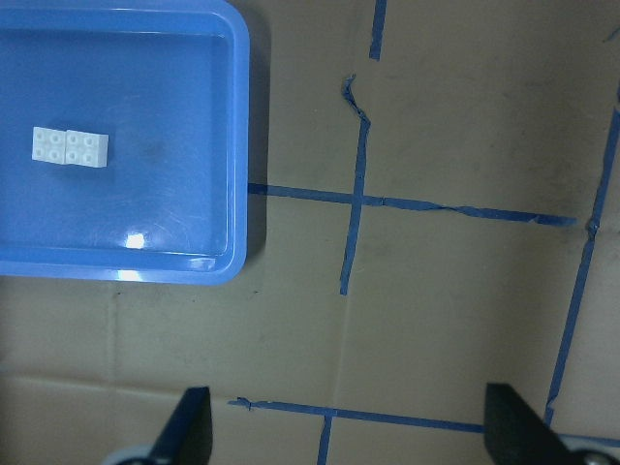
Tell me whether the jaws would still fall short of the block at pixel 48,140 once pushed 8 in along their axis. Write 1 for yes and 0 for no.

1

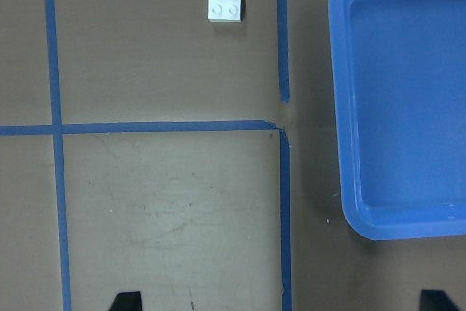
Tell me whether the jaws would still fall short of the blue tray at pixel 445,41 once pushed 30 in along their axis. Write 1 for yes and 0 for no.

0

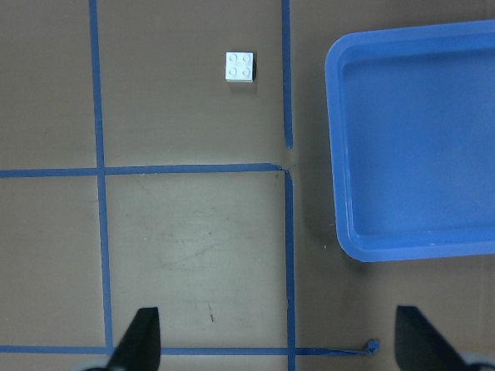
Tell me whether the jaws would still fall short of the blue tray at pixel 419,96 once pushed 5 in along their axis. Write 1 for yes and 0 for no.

1

